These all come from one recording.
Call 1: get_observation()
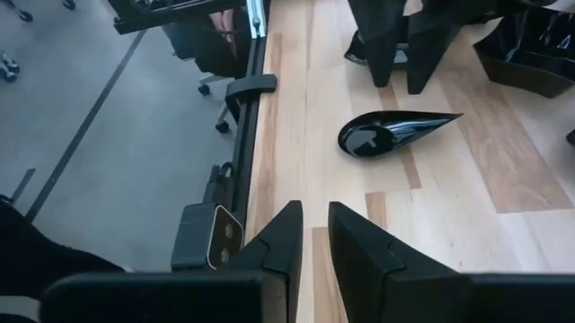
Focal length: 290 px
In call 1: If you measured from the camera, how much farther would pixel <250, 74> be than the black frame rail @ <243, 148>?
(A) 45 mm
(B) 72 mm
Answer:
(B)
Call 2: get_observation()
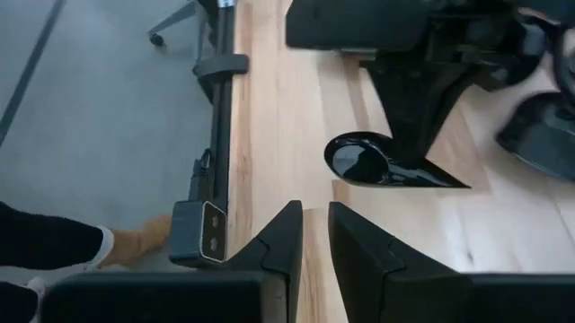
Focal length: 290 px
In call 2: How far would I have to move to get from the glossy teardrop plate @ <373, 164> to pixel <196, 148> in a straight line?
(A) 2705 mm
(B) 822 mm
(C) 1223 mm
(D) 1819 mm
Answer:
(C)
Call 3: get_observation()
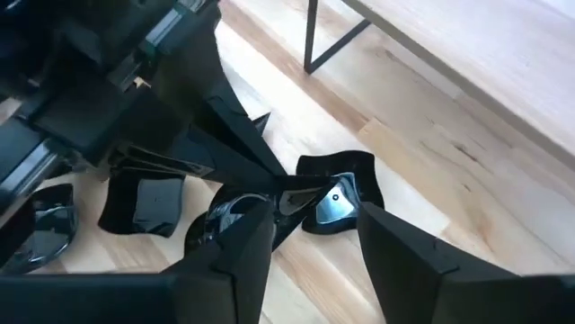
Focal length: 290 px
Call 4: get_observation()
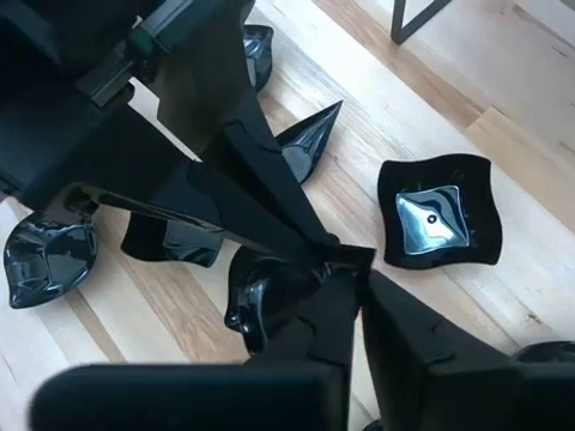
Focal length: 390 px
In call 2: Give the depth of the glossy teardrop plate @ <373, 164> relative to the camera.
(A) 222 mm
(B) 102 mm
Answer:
(A)
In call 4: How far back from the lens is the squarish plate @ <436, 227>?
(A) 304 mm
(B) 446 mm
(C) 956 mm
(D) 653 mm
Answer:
(A)
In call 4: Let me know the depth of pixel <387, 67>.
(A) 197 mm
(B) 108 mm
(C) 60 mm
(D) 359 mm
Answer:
(D)
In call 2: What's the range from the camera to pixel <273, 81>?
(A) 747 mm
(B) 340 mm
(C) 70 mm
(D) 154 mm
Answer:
(B)
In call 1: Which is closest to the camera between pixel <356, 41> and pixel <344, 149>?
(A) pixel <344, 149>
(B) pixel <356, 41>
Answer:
(A)
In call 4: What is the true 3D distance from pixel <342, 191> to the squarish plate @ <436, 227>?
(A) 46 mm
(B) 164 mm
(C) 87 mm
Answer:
(C)
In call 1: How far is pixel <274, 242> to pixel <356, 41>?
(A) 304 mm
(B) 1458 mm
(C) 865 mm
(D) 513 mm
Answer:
(A)
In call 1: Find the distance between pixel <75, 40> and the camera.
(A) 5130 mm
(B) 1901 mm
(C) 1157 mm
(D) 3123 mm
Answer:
(D)
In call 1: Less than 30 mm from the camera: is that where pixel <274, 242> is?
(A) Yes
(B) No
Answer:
(B)
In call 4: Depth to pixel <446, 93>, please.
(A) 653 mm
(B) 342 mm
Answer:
(B)
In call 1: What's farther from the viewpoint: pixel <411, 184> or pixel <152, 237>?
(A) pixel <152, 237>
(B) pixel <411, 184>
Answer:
(A)
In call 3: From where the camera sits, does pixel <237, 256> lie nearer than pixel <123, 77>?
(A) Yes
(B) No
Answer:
(A)
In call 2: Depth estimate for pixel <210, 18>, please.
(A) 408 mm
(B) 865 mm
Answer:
(A)
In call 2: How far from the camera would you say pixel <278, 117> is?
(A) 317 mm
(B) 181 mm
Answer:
(A)
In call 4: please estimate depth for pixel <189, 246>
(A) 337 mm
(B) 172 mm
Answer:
(A)
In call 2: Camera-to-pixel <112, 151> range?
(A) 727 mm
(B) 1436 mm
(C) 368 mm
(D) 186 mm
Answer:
(B)
